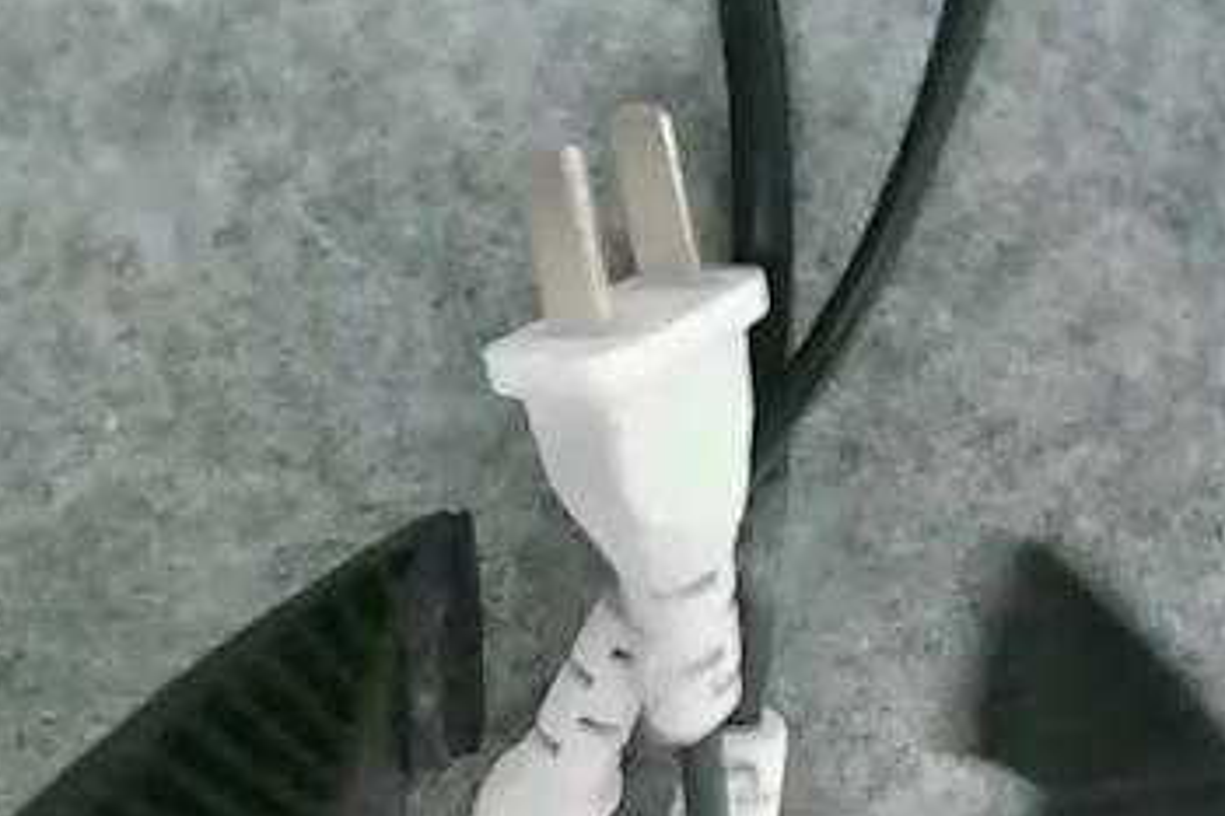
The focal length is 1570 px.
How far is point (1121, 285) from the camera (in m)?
0.154
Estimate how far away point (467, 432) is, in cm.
14.5
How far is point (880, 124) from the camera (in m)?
0.142
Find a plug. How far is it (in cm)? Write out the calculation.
Position in the image: (631, 372)
Edges: (525, 416), (749, 431)
Size in pixels = √((749 - 525)² + (431 - 416)²) = 225 px
Physical size ≈ 1.8 cm
Depth = focal length × physical size / size in pixels = 1570 × 1.8 / 225 = 12.6 cm
